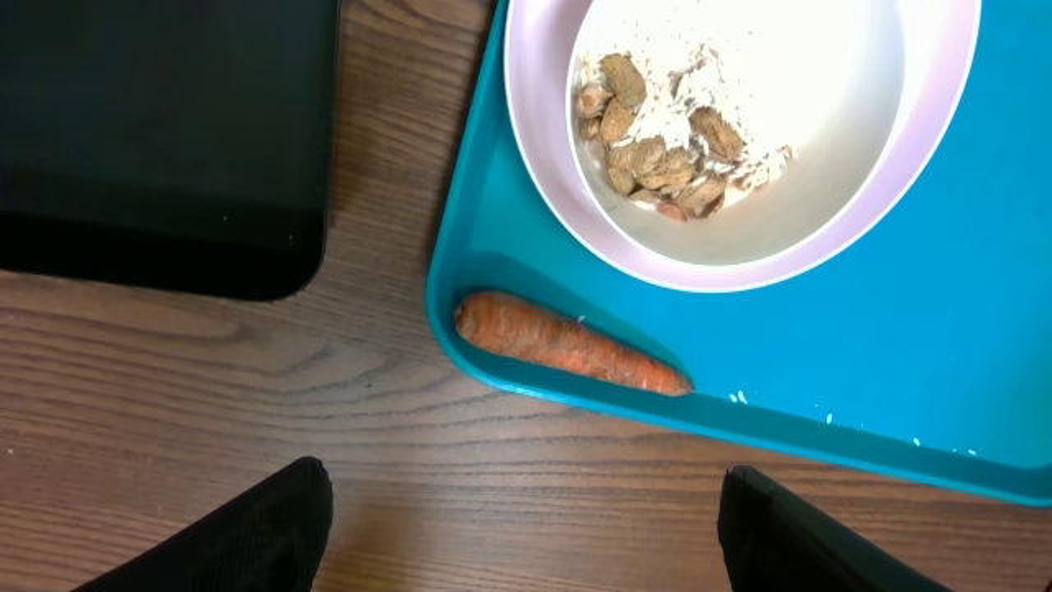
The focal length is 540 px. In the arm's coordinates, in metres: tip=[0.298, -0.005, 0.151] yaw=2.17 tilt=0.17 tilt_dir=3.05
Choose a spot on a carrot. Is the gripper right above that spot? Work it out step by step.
Carrot: pixel (510, 328)
Spot straight below the gripper: (489, 260)
Offset right in the picture ≈ 0.007 m
Offset up in the picture ≈ -0.023 m
Picture right, in the arm's axes = (cos(yaw), sin(yaw)) = (cos(2.17), sin(2.17)) = (-0.564, 0.826)
Picture up, in the arm's axes = (-sin(yaw), cos(yaw)) = (-0.826, -0.564)
Move = offset right * picture right + offset up * picture up = 0.007 * (-0.564, 0.826) + (-0.023) * (-0.826, -0.564) = (0.015, 0.019) m
New position = tip + move = (0.298, -0.005) + (0.015, 0.019) = (0.313, 0.014) m
Length of the move = sqrt(0.015^2 + 0.019^2) = 0.024 m
Lined up (within 0.02 m)? 0.024 >= 0.02, so no
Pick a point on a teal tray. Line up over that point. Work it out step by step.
Teal tray: pixel (881, 356)
Spot straight below the gripper: (489, 260)
Offset right in the picture ≈ 0.209 m
Offset up in the picture ≈ -0.056 m
Picture right, in the arm's axes = (cos(yaw), sin(yaw)) = (cos(2.17), sin(2.17)) = (-0.564, 0.826)
Picture up, in the arm's axes = (-sin(yaw), cos(yaw)) = (-0.826, -0.564)
Move = offset right * picture right + offset up * picture up = 0.209 * (-0.564, 0.826) + (-0.056) * (-0.826, -0.564) = (-0.072, 0.204) m
New position = tip + move = (0.298, -0.005) + (-0.072, 0.204) = (0.226, 0.199) m
Length of the move = sqrt((-0.072)^2 + 0.204^2) = 0.216 m
Lined up to begin with (within 0.02 m)? 0.216 >= 0.02, so no
